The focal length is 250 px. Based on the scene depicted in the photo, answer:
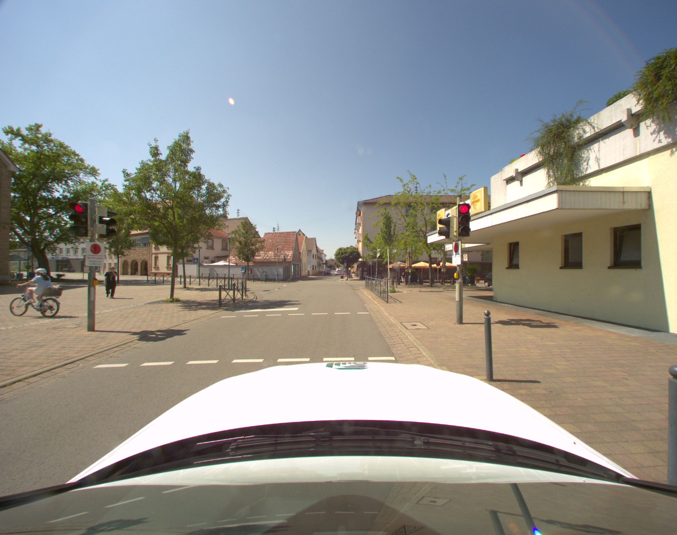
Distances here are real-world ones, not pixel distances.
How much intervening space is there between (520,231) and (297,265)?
1394 inches

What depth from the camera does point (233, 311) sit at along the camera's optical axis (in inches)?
387

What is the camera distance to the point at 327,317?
25.0ft

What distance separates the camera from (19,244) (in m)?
26.9

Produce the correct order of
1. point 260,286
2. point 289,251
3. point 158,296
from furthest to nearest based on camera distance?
point 289,251 → point 260,286 → point 158,296

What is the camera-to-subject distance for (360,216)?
41.6m

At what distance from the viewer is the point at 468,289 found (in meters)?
16.4

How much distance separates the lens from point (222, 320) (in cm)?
771

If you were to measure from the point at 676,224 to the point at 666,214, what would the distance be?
268 mm

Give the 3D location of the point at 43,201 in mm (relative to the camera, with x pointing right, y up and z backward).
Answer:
(-30698, 6558, -25941)

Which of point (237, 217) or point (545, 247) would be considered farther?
point (237, 217)

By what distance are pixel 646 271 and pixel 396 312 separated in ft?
19.0

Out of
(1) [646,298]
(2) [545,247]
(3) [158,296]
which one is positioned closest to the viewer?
(1) [646,298]

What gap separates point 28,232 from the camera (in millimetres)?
27602

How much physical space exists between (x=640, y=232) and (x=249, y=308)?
38.4 ft

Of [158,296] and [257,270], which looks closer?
[158,296]

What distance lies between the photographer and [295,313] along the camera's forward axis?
28.3ft

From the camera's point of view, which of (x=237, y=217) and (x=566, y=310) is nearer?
(x=566, y=310)

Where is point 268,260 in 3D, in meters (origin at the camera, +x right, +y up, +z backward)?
(-11.38, 0.83, -38.56)

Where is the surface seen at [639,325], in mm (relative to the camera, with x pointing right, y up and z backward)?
(6667, -1311, -5700)

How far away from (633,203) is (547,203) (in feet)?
5.90

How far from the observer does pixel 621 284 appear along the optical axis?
6.09m

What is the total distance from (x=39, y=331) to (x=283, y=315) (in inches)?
234
